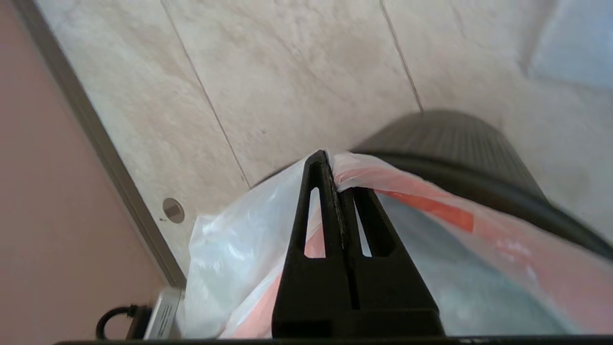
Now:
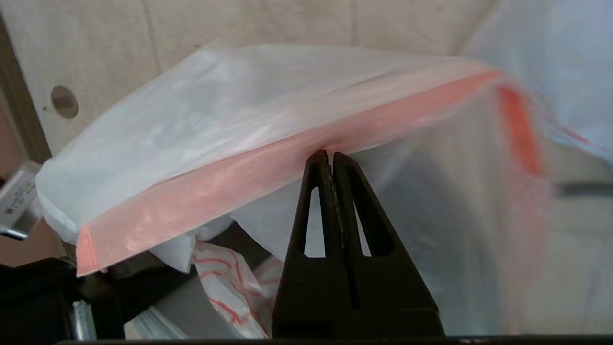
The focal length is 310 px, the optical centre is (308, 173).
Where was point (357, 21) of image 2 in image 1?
[405, 58]
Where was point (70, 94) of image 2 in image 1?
[176, 202]
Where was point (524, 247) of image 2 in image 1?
out of view
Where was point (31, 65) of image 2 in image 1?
[145, 188]
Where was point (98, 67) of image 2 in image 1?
[192, 175]
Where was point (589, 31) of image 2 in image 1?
out of view
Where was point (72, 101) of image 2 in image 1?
[178, 208]
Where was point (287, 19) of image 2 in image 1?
[337, 81]
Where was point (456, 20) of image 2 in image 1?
[515, 17]
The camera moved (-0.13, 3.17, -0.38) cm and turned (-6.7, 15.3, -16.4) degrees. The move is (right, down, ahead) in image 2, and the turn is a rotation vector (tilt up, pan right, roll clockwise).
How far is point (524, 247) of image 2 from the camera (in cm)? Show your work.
In image 1: out of view, so can't triangulate
Depth ~ 41.2 cm
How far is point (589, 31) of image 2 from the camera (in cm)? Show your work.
In image 1: out of view, so can't triangulate
Depth ~ 25.3 cm
